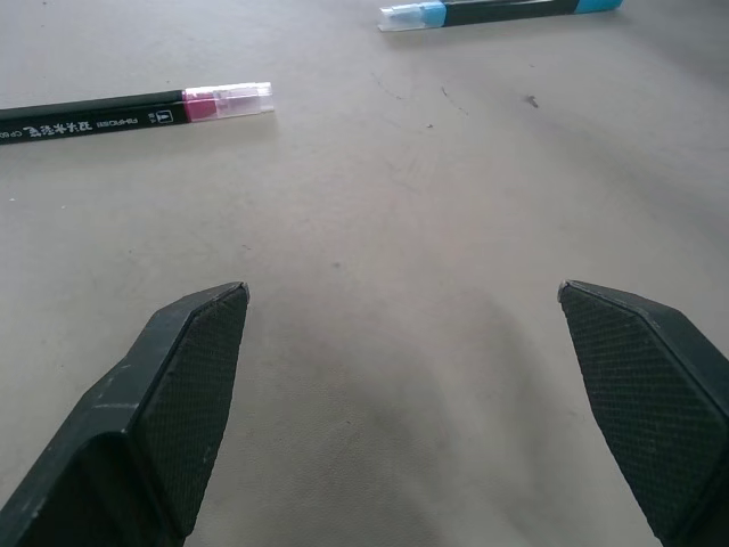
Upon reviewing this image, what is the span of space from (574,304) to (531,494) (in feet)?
0.142

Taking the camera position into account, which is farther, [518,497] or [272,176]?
[272,176]

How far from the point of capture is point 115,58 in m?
0.174

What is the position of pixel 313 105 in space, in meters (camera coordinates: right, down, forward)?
(-0.019, -0.065, 0.171)

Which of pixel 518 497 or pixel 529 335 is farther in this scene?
pixel 529 335

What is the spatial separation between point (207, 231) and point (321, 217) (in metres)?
0.034

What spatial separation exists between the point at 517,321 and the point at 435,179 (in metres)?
0.058

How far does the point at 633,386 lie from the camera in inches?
2.91

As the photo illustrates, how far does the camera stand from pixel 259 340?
4.47 inches

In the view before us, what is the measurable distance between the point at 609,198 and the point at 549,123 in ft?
0.139

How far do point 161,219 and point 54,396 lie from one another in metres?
0.055

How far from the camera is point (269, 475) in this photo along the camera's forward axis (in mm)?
96

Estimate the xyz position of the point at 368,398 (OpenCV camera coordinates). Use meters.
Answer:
(0.001, 0.029, 0.108)

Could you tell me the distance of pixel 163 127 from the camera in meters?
0.155

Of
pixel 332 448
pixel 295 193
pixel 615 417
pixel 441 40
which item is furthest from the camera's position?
pixel 441 40

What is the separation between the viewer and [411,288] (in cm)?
12.8

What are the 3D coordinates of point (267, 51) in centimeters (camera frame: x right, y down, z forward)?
(-4.0, -9.5, 18.8)

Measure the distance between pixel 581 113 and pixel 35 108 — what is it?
203mm

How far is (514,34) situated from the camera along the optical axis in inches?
8.54

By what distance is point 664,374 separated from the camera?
6.6 cm

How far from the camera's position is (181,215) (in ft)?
0.440

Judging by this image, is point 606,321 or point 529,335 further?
point 529,335

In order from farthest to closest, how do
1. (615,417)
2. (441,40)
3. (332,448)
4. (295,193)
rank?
(441,40)
(295,193)
(332,448)
(615,417)
